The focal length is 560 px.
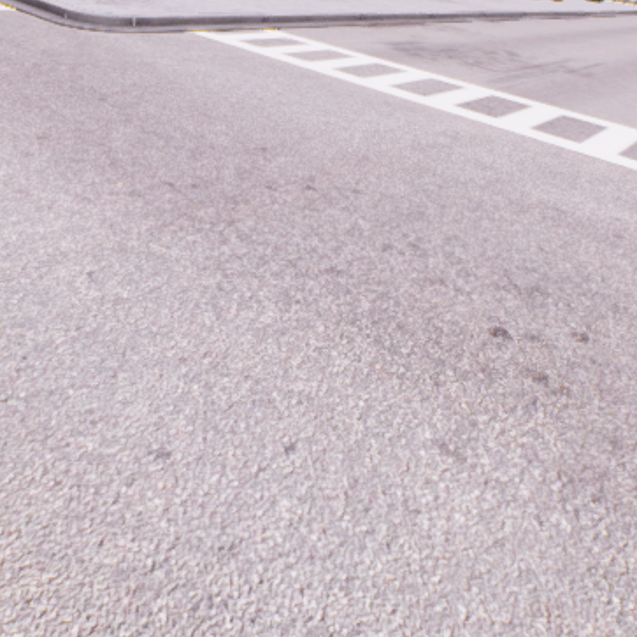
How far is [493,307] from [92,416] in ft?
10.3

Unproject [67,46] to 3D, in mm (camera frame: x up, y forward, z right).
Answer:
(5070, 9645, -4679)

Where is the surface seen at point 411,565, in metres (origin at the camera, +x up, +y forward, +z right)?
(-1.09, 2.66, 0.40)

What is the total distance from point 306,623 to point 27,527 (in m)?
1.25

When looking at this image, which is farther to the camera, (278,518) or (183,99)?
(183,99)

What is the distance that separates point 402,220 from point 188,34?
954 centimetres

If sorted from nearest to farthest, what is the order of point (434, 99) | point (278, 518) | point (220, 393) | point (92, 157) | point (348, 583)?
point (348, 583) < point (278, 518) < point (220, 393) < point (92, 157) < point (434, 99)

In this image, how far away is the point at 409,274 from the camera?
4836 millimetres

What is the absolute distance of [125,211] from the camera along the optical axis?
4.86 m

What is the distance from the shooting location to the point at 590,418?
375 cm

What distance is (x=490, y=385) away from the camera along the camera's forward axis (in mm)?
3827

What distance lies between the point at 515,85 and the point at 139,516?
43.1ft

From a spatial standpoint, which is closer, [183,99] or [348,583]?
[348,583]

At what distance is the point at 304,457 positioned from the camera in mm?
3026

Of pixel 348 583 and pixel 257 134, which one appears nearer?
pixel 348 583

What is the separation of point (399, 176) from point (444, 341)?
10.6 ft

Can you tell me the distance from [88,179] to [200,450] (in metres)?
3.52

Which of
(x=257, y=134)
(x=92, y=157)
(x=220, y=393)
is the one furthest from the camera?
(x=257, y=134)

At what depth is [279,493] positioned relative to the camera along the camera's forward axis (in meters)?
2.81

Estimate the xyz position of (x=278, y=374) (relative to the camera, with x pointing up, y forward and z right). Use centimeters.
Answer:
(-34, 350, -27)

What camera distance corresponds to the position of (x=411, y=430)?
3.34 m

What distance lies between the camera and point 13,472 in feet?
8.45

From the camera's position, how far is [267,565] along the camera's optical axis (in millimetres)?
2503
